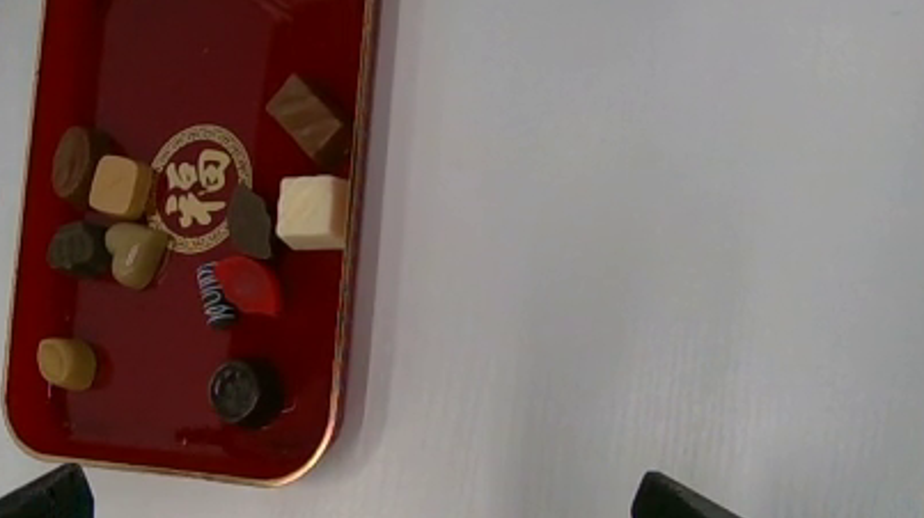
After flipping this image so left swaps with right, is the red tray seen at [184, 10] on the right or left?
right
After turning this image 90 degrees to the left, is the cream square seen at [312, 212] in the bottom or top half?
bottom
